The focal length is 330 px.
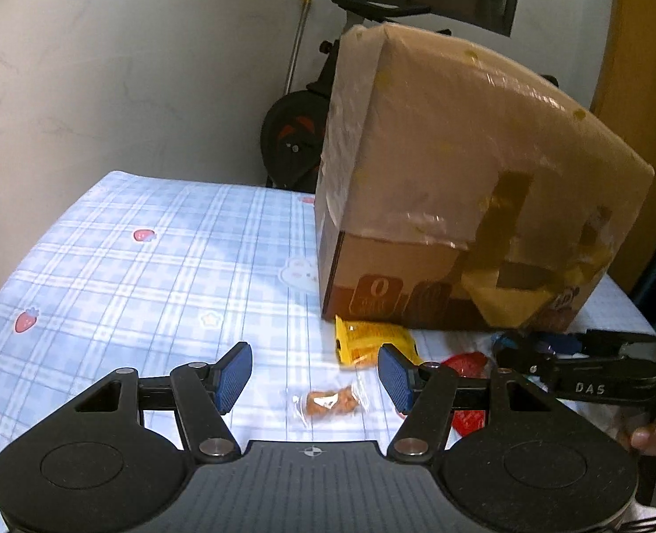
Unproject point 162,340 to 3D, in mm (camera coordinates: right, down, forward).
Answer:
(-123, 55, 216)

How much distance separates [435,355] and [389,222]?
4.91 inches

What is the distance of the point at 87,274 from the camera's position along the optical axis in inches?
9.74

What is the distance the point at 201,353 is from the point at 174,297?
0.06 metres

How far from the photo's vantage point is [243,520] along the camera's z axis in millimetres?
39

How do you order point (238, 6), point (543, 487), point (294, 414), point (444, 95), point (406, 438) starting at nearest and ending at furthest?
point (543, 487)
point (406, 438)
point (444, 95)
point (294, 414)
point (238, 6)

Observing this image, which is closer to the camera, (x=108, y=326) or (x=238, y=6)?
(x=108, y=326)

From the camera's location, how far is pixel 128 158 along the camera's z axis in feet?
2.75

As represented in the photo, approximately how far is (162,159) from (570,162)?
1115 millimetres

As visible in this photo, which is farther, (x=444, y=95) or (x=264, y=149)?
(x=264, y=149)

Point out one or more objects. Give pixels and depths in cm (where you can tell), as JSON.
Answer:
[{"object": "small clear-wrapped snack", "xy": [329, 403]}, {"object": "checked tablecloth", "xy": [144, 282], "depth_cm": 25.9}]

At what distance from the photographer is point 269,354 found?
23.0 centimetres

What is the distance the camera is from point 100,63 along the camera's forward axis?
59.5cm

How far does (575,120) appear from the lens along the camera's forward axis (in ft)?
0.51

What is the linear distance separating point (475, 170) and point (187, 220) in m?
0.30

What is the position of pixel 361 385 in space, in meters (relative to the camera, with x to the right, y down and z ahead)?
(0.024, 0.086, 0.223)

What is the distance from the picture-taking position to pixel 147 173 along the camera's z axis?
3.075 ft

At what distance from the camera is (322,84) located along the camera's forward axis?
1.07m
